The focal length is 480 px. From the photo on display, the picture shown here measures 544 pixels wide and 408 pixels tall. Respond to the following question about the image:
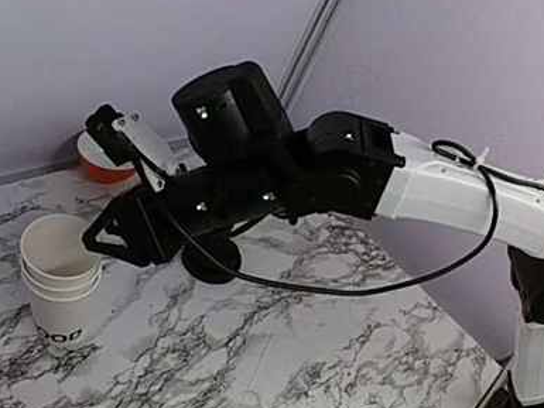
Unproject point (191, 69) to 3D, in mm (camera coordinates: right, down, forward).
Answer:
(-148, -243, 840)

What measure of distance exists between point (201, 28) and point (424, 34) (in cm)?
40.2

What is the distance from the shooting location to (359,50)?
923mm

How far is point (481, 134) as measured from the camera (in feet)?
2.563

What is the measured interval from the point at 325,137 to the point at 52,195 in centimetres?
50.6

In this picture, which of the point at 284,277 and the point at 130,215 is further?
the point at 284,277

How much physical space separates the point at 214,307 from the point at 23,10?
48.5cm

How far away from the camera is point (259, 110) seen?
13.57 inches

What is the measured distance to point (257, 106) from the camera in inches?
13.52

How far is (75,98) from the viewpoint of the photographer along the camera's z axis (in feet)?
2.322

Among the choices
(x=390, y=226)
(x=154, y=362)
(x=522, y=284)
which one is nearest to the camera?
(x=522, y=284)

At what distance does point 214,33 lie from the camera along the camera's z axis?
812 mm

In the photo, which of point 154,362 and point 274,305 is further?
point 274,305

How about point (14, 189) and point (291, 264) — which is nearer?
point (14, 189)

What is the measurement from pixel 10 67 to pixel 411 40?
0.683 metres

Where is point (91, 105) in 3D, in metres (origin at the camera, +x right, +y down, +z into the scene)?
(-0.297, -0.164, 0.738)

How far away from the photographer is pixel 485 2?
721 millimetres

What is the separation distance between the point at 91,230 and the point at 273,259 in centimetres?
38.6

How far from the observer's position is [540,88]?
0.686 meters

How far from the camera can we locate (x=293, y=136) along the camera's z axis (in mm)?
384

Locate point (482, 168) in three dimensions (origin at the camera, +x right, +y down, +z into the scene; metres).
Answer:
(0.177, -0.032, 0.376)

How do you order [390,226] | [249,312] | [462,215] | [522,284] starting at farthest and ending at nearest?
[390,226], [249,312], [522,284], [462,215]

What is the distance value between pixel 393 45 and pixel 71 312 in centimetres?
72.8
